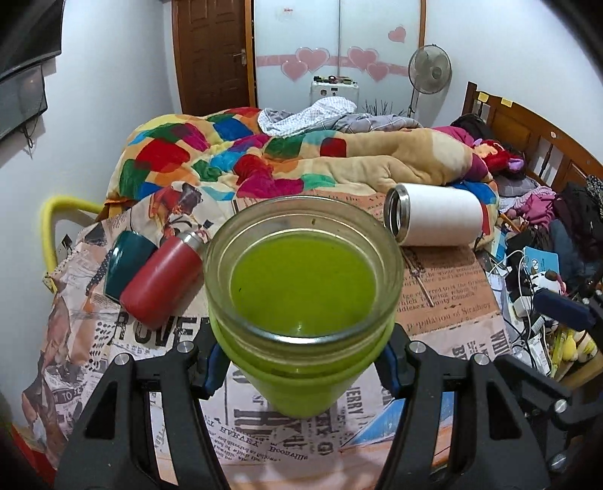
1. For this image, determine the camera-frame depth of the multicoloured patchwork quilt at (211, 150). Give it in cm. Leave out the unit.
72.5
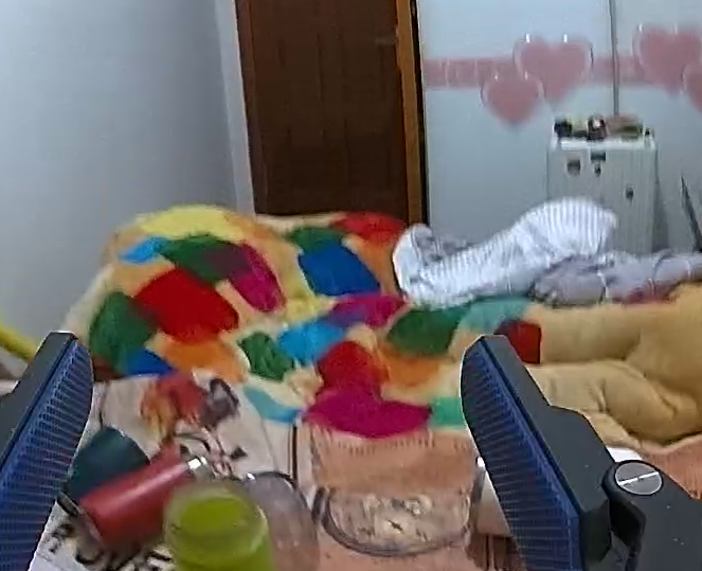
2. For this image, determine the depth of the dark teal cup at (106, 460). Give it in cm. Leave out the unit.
58.0
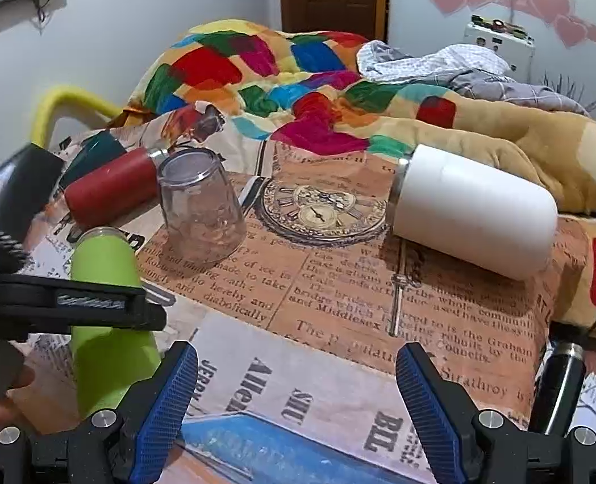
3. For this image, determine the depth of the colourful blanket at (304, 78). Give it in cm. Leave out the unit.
86.3
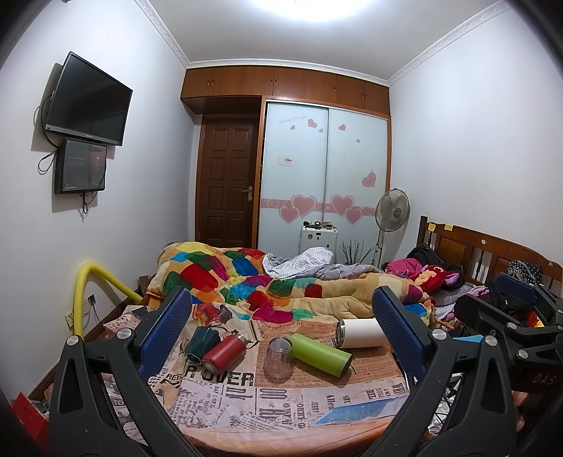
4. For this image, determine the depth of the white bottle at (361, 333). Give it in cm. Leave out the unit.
48.5
